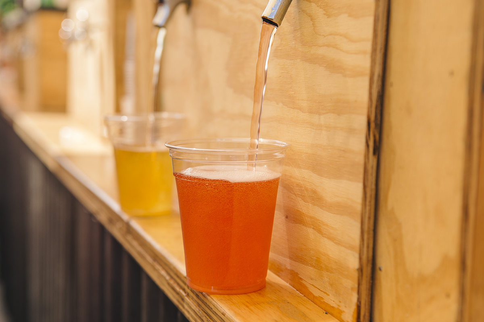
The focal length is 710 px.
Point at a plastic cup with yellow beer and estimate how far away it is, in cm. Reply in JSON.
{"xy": [144, 160], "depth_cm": 78.1}
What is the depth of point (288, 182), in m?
0.607
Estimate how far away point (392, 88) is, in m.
0.508
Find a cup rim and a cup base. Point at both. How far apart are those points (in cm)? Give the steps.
Cup rim: at (226, 151), depth: about 55.8 cm
Cup base: at (227, 290), depth: about 57.2 cm
Offset across the image: about 11.3 cm
Depth offset = 57.2 - 55.8 = 1.4 cm
Distance = sqrt(offset across the image^2 + depth offset^2) = sqrt(11.3^2 + 1.4^2) = 11.4 cm
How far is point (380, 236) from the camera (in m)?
0.523
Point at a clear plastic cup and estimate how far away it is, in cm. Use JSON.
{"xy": [227, 211], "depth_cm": 54.7}
